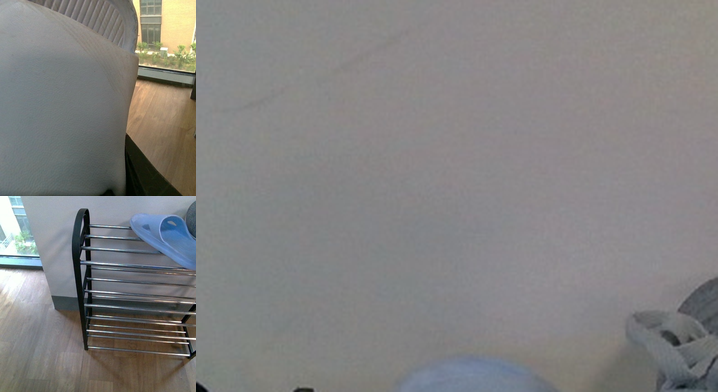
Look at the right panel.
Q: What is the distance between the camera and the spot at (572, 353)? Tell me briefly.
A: The range from the camera to the spot at (572, 353) is 40.4 cm.
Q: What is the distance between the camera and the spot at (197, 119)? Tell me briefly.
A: The range from the camera to the spot at (197, 119) is 40.9 cm.
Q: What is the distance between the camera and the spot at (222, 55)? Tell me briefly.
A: The range from the camera to the spot at (222, 55) is 39.0 cm.
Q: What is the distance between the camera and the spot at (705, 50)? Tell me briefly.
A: The range from the camera to the spot at (705, 50) is 32.2 cm.
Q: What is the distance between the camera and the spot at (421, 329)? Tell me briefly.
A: The range from the camera to the spot at (421, 329) is 42.3 cm.
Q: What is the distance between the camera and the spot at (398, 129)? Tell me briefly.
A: The range from the camera to the spot at (398, 129) is 37.9 cm.
